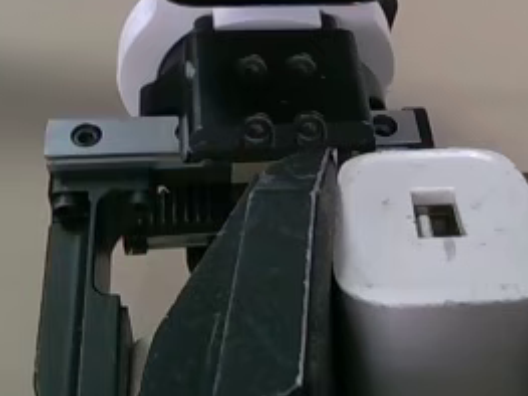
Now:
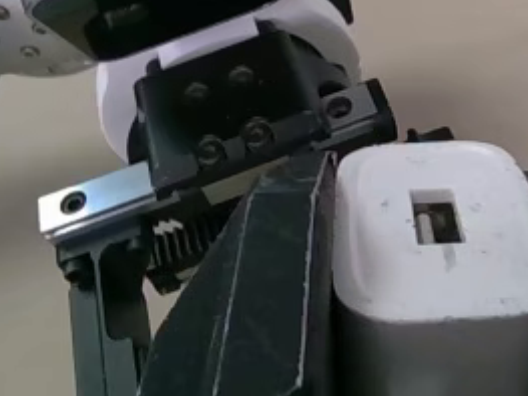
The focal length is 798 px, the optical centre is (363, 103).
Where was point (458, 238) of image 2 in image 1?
on the gripper
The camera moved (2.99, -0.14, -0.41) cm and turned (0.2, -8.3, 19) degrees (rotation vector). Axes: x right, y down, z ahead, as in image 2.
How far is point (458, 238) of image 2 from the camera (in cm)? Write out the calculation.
In image 1: it moves with the camera, so can't triangulate
Estimated depth ~ 8.1 cm
